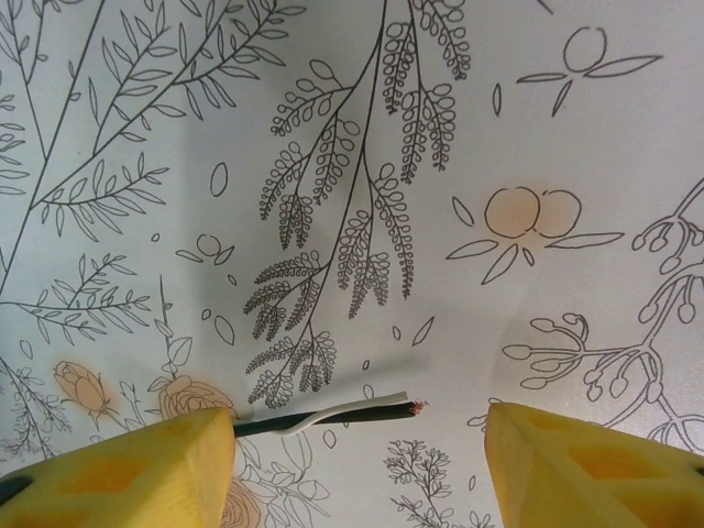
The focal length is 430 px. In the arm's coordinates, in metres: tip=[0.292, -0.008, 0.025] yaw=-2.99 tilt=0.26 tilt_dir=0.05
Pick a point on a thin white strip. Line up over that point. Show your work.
Thin white strip: at (394, 398)
Going straight down, the gripper lands at: (375, 381)
Offset right in the picture ≈ 0.004 m
Offset up in the picture ≈ -0.006 m
Picture right, in the arm's axes = (cos(yaw), sin(yaw)) = (cos(-2.99), sin(-2.99)) = (-0.989, -0.151)
Picture up, in the arm's axes = (-sin(yaw), cos(yaw)) = (0.151, -0.989)
Move = offset right × picture right + offset up × picture up = 0.004 × (-0.989, -0.151) + (-0.006) × (0.151, -0.989) = (-0.005, 0.005) m
Target = tip + move = (0.292, -0.008) + (-0.005, 0.005) = (0.287, -0.003) m
Length of the move = √((-0.005)² + 0.005²) = 0.007 m
Lined up to begin with (within 0.02 m)? 0.007 < 0.02, so yes
